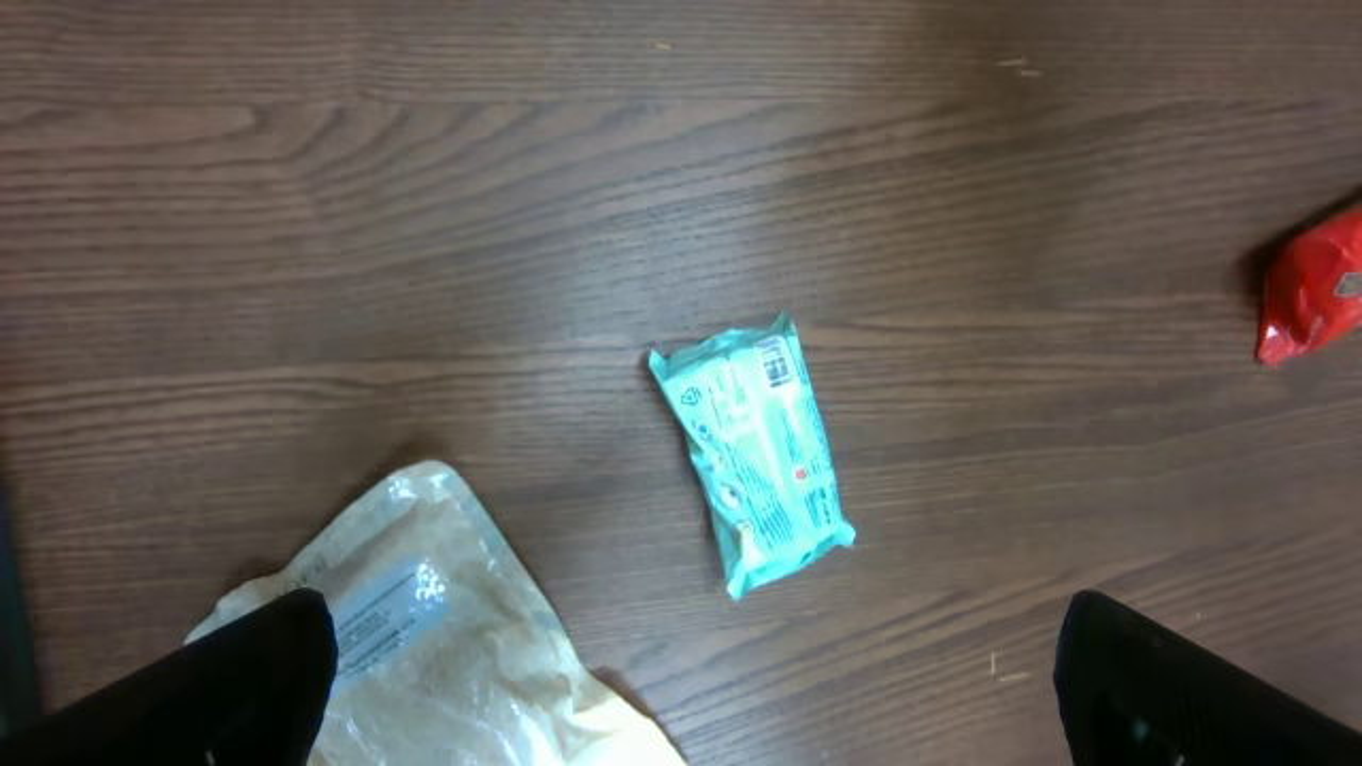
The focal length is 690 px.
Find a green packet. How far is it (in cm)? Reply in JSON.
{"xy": [735, 384], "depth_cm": 34.5}
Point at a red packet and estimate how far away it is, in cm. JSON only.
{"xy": [1311, 288], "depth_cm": 40.5}
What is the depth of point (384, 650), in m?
0.308
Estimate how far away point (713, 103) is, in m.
0.365
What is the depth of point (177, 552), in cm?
31.9
